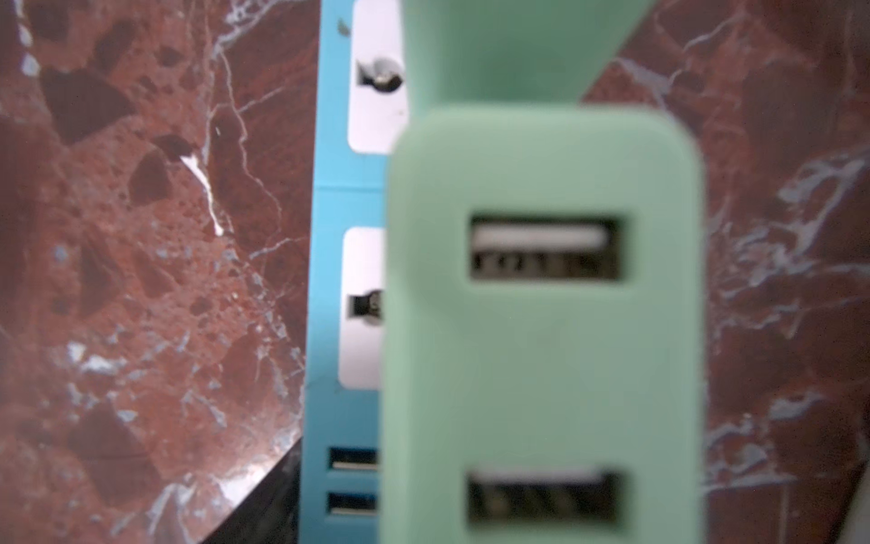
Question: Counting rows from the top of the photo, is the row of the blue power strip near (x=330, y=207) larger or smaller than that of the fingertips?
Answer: smaller

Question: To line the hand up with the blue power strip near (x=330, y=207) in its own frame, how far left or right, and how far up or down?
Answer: left 0.020 m, then up 0.069 m

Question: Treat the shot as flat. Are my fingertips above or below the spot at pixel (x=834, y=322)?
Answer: below

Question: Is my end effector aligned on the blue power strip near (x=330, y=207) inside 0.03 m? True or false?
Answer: false

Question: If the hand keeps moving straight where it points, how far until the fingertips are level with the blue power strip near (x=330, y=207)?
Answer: 0.007 m

